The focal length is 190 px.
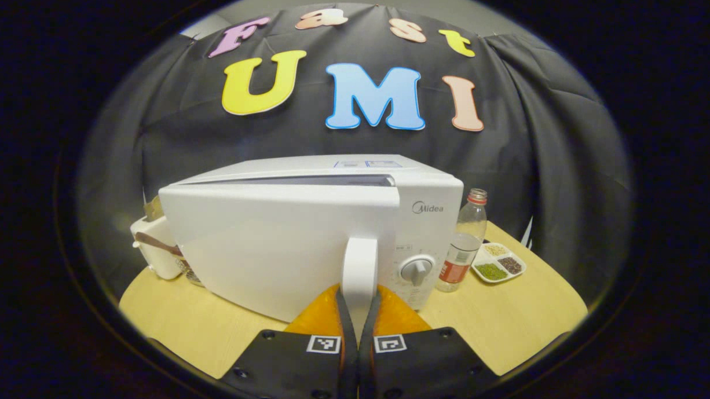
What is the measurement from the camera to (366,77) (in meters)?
0.55

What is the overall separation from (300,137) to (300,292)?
0.59m

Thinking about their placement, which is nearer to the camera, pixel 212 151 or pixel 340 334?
pixel 340 334

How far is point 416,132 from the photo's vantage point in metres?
0.63

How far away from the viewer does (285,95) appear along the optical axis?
0.55m

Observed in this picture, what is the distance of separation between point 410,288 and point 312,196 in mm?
205

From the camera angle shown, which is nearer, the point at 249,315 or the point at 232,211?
the point at 232,211

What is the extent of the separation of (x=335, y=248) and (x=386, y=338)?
0.296ft

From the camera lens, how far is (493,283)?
0.30 m

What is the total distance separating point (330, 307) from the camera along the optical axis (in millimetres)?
101

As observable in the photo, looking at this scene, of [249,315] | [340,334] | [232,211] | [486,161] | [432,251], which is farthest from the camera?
[486,161]

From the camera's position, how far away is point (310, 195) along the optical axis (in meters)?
0.13

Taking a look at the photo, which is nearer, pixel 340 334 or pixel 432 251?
pixel 340 334

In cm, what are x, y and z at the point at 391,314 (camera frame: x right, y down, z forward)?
(2.2, 8.0, 9.2)

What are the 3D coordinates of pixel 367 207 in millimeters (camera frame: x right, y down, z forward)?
(9, 6, 127)

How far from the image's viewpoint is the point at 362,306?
117mm

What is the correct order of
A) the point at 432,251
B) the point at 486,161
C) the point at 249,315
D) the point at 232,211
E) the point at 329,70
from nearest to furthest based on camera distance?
the point at 232,211
the point at 432,251
the point at 249,315
the point at 329,70
the point at 486,161

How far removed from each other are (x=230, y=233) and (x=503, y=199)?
97.3 cm

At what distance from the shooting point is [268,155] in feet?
2.03

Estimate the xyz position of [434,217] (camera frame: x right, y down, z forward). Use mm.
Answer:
(83, 21, 179)

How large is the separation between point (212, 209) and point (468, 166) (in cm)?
80.1

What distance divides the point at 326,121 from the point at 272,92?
10.22 inches

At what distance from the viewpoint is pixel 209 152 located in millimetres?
549
